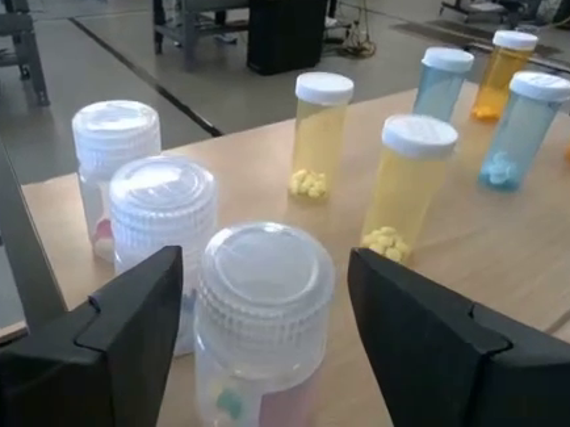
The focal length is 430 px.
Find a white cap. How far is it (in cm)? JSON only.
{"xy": [325, 89], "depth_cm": 19.1}
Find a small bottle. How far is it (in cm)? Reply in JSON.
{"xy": [540, 91], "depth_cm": 21.0}
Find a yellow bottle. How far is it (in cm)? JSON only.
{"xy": [514, 44], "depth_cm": 29.0}
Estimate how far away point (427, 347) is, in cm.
7.2
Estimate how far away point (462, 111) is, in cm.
33.0
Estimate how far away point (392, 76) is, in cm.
326.9
